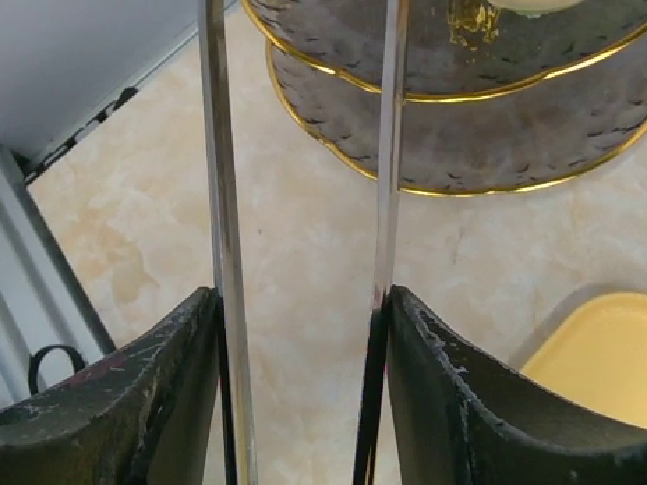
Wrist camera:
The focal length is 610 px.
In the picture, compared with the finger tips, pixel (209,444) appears lower.
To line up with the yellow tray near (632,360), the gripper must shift right.
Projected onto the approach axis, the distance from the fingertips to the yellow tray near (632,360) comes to 4.9 cm.
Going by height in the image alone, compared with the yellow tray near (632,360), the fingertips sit higher.
